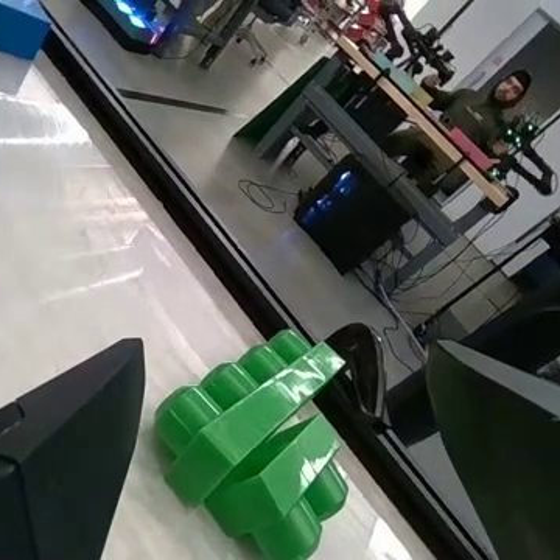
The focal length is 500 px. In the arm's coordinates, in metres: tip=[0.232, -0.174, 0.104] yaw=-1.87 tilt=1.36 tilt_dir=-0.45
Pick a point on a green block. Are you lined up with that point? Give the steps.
Green block: at (254, 420)
Where the gripper would land, going straight down: below the picture
Error right in the picture ≈ 0.055 m
Error up in the picture ≈ 0.063 m
Picture right, in the arm's axes = (cos(yaw), sin(yaw)) = (cos(-1.87), sin(-1.87)) = (-0.295, -0.956)
Picture up, in the arm's axes = (-sin(yaw), cos(yaw)) = (0.956, -0.295)
Move = error right × picture right + error up × picture up = 0.055 × (-0.295, -0.956) + 0.063 × (0.956, -0.295) = (0.044, -0.071) m
Goal = tip + move = (0.232, -0.174) + (0.044, -0.071) = (0.276, -0.245) m
Length of the move = √(0.044² + (-0.071)²) = 0.084 m
Lined up (within 0.02 m)? 0.084 ≥ 0.02, so no
